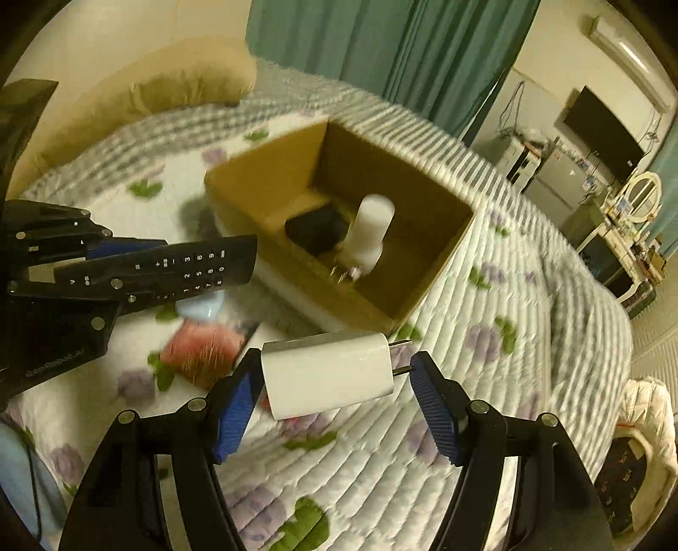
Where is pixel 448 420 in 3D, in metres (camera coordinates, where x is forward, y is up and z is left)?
(0.068, -0.042, -0.034)

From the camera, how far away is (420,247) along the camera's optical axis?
13.36 inches

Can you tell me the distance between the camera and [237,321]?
0.859ft

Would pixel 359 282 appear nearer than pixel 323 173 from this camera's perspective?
Yes

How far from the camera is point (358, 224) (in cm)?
24.6

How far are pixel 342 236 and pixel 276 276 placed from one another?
10.9 cm

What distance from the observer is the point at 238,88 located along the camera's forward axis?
0.295 m

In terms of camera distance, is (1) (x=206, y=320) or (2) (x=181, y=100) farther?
(2) (x=181, y=100)

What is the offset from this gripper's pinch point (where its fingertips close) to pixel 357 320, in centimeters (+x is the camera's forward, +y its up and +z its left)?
(6.0, 1.0, -1.3)

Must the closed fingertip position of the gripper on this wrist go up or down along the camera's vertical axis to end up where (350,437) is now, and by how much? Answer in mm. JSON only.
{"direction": "down", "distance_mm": 87}

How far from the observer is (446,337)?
0.899 ft

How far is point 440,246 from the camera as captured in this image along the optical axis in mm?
313

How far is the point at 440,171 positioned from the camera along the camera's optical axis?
0.449m

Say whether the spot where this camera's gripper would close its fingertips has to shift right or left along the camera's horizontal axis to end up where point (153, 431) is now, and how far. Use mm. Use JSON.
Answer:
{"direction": "left", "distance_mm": 60}

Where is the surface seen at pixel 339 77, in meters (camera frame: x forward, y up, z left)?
(1.346, 1.378, -0.004)

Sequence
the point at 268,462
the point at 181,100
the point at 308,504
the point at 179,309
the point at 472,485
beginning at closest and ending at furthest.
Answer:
1. the point at 472,485
2. the point at 308,504
3. the point at 268,462
4. the point at 179,309
5. the point at 181,100

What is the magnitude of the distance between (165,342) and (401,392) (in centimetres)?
24.1

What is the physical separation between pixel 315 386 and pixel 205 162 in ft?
1.111

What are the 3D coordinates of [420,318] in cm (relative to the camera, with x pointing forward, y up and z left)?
(29.2, -3.9, -9.6)

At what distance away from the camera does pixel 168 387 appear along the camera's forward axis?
7.46 inches

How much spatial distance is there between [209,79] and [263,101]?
143 mm

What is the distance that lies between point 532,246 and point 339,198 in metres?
0.368

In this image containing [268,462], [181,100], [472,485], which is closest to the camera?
[472,485]

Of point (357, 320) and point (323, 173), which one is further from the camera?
point (323, 173)

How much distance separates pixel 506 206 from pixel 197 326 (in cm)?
58.5

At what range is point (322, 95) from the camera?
20.26 inches

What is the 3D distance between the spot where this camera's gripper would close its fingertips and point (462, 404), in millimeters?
70
